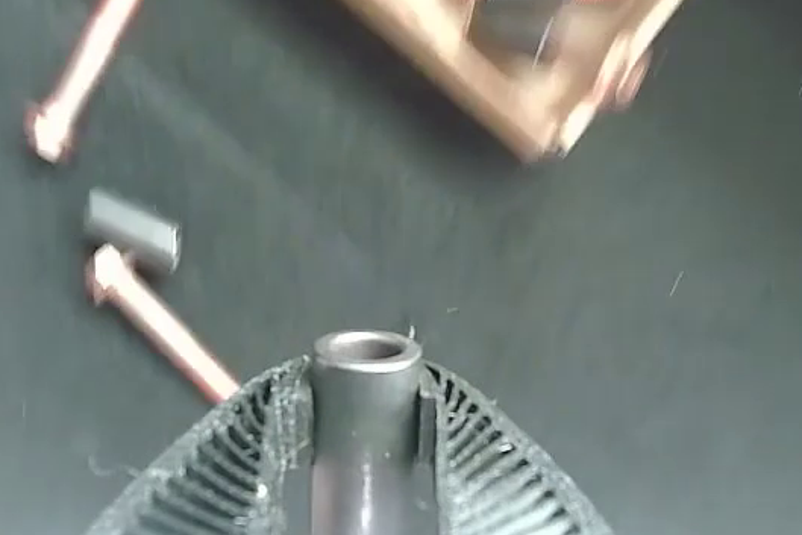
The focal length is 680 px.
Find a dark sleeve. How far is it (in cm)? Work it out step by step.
Pixel: (364, 475)
Edge pixels: (314, 445), (417, 445)
Apparent span = 417 − 314 = 103 px
Physical span ≈ 1.8 cm
Distance from the camera = focal length × physical span / apparent span = 680 × 1.8 / 103 = 11.9 cm
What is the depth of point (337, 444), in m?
0.117
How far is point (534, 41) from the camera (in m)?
0.253
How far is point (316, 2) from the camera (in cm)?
27.2
